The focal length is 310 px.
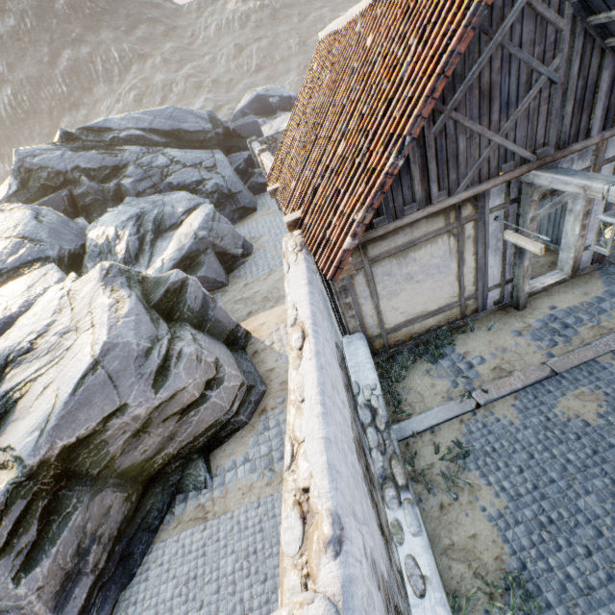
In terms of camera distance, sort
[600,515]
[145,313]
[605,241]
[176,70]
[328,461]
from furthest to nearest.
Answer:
[176,70] > [145,313] > [605,241] > [600,515] > [328,461]

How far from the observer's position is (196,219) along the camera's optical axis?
12805 mm

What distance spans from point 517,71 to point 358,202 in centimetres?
268

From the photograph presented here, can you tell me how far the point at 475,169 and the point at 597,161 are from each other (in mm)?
2613

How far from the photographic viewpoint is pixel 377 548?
295cm

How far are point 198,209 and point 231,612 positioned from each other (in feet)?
42.9

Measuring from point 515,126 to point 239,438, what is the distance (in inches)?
285

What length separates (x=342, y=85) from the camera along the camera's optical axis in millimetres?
6195

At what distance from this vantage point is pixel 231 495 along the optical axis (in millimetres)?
5547

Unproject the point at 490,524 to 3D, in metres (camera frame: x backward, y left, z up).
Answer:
(-4.09, -2.43, -2.88)

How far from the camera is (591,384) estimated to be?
500 cm

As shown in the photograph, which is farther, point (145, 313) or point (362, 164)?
point (145, 313)

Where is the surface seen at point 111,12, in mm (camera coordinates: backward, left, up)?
(-71188, 45271, 68184)

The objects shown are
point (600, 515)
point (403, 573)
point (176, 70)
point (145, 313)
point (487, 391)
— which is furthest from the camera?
point (176, 70)

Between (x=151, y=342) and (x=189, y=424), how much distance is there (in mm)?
1684

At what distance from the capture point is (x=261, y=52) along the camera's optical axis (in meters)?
59.6

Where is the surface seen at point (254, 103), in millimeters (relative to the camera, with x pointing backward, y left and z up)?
(-27328, 4740, 18148)

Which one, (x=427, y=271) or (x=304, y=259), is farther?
(x=427, y=271)

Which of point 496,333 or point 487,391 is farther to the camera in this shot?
point 496,333

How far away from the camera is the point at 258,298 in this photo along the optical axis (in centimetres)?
1057

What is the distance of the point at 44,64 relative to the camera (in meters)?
65.1

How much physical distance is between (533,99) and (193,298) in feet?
24.3

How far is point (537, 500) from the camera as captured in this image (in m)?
4.12
